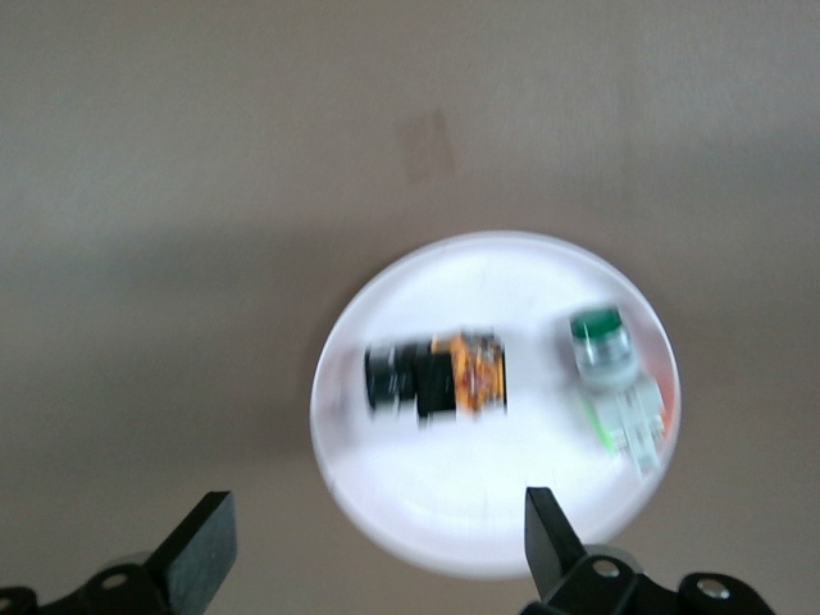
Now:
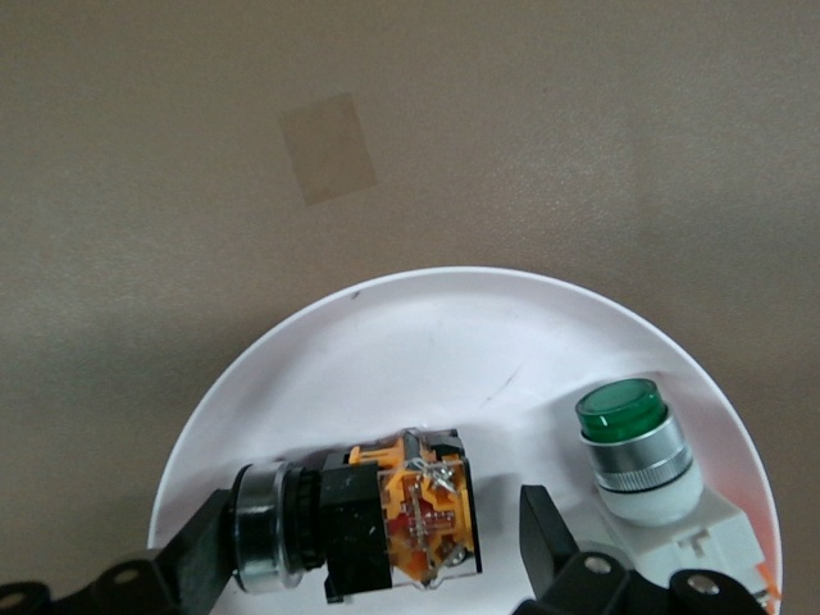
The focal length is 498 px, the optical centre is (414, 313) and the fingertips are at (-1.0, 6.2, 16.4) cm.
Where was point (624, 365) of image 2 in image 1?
[600, 297]
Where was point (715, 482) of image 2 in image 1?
[645, 367]
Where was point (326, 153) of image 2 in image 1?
[424, 149]
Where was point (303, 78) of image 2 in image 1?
[411, 99]
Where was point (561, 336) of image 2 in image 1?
[563, 277]
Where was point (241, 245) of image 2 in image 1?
[368, 209]
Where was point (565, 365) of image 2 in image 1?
[564, 294]
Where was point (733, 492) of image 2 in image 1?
[654, 373]
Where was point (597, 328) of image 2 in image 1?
[586, 275]
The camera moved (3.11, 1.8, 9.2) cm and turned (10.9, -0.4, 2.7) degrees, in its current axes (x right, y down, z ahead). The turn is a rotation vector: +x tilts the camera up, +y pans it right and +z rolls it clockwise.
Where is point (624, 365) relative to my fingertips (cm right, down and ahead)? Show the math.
Match in image 1: (600, 297)
Lens distortion: small
With the camera's turn undone = (600, 297) rotated by (-10.9, 0.4, -2.7) degrees = (607, 383)
Shift in y = 383 − 365 = 18 px
Pixels from centre = 383 − 313 = 70 px
Depth = (focal length × move down − pixels from centre × move ahead) ÷ shift = (498 × 1.8 − 70 × 9.2) ÷ 18 = (896.4 − 644) ÷ 18 = 252.4 ÷ 18 = 14.0 cm
Right of the camera = (x − centre x) × depth ÷ focal length = (624 − 414) × 14.0 ÷ 498 = 5.9 cm
Down from the camera = (y − centre y) × depth ÷ focal length = (365 − 313) × 14.0 ÷ 498 = 1.5 cm
From the fingertips = (right, down, depth) − fingertips = (5.9, 1.5, 14.0) − (-1.0, 6.2, 16.4) = (6.9, -4.7, -2.4) cm
Between the fingers? no
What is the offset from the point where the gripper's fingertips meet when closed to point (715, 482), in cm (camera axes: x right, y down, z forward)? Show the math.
Match in image 1: (645, 367)
Lens distortion: small
With the camera's turn undone = (645, 367) rotated by (-10.9, 0.4, -2.7) degrees = (663, 455)
Shift in x = 663 − 715 = -52 px
Pixels from centre = 663 − 414 = 249 px
Depth = (focal length × move right − pixels from centre × move ahead) ÷ shift = (498 × 3.11 − 249 × 9.2) ÷ (-52) = (1548.78 − 2290.8) ÷ (-52) = -742.02 ÷ (-52) = 14.3 cm
Right of the camera = (x − centre x) × depth ÷ focal length = (715 − 414) × 14.3 ÷ 498 = 8.6 cm
Down from the camera = (y − centre y) × depth ÷ focal length = (482 − 313) × 14.3 ÷ 498 = 4.9 cm
From the fingertips = (right, down, depth) − fingertips = (8.6, 4.9, 14.3) − (-1.0, 6.2, 16.4) = (9.6, -1.3, -2.1) cm
Between the fingers? no
